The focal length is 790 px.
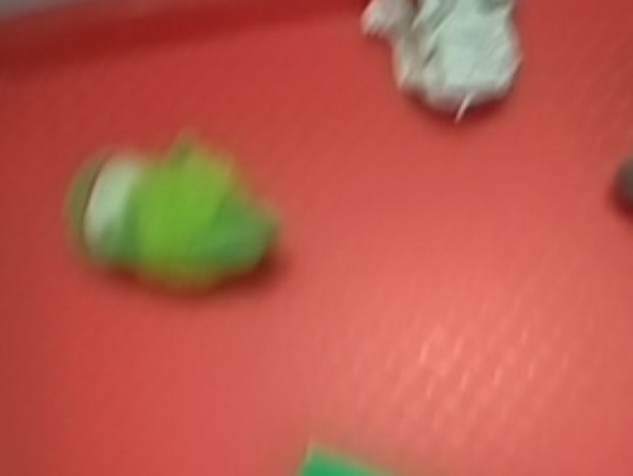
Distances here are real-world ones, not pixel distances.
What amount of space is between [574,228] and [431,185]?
0.175ft

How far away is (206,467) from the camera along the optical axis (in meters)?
0.26

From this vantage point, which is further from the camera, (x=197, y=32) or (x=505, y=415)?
(x=197, y=32)

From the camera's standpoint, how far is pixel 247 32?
0.32 meters

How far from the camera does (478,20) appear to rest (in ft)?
0.91

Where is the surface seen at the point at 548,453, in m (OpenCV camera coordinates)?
(0.075, 0.070, 0.247)

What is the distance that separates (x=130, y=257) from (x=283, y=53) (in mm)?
99

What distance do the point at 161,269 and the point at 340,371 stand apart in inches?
2.63

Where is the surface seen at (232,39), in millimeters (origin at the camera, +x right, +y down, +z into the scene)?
(-31, -74, 319)

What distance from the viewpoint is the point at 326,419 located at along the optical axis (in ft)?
0.86

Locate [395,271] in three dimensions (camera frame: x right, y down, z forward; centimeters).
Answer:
(2.7, 1.1, 27.8)

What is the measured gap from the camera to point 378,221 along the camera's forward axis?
0.28 metres

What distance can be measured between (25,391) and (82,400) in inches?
0.83

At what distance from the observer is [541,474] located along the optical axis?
245 millimetres

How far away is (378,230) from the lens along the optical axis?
0.930ft

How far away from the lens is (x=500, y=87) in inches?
10.77

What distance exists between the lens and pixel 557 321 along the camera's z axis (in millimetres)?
262

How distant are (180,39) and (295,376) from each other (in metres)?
0.14

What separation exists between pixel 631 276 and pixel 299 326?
11.7 cm
